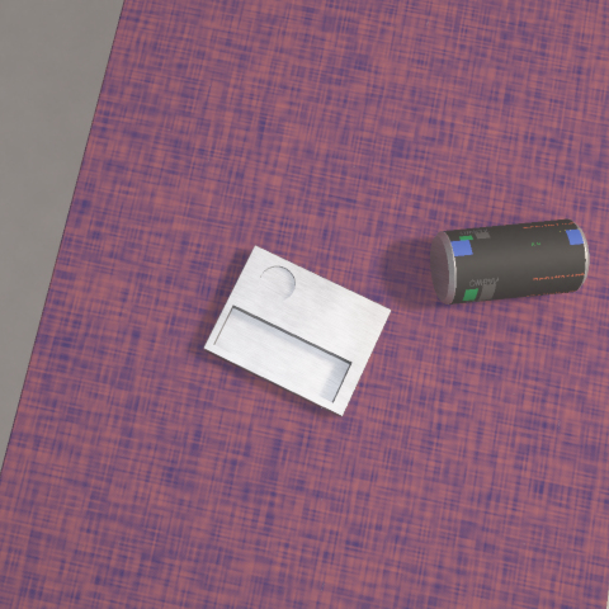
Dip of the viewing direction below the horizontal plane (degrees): 79 deg
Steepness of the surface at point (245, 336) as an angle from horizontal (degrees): 0 deg
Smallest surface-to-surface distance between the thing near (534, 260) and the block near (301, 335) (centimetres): 4.5 centimetres
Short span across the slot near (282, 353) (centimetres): 4.1 centimetres
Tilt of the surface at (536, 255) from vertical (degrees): 84 deg
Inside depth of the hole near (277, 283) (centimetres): 0.6 centimetres
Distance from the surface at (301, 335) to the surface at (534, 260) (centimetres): 21.0 centimetres
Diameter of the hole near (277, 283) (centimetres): 3.3 centimetres
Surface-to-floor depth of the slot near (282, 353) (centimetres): 1.9 centimetres
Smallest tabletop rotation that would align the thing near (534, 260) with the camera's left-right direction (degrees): 7 deg
